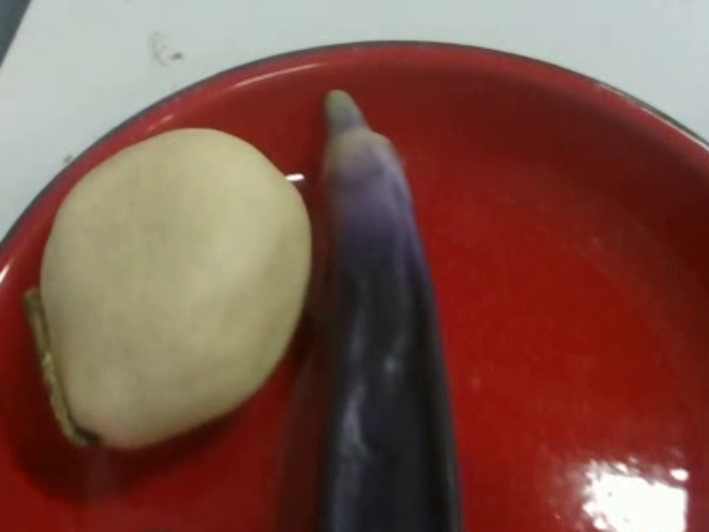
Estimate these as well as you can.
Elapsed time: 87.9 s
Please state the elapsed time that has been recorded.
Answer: 87.9 s
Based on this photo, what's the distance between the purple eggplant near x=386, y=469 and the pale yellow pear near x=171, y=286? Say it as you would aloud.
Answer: Seven centimetres.
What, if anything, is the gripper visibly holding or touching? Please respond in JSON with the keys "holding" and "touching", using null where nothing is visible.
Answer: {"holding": null, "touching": null}
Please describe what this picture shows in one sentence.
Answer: A long, dark purple eggplant and a rounded, pale yellow item resembling a pear lie in a glossy red dish on a white surface.
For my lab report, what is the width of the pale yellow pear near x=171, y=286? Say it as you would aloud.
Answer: Eight centimetres.
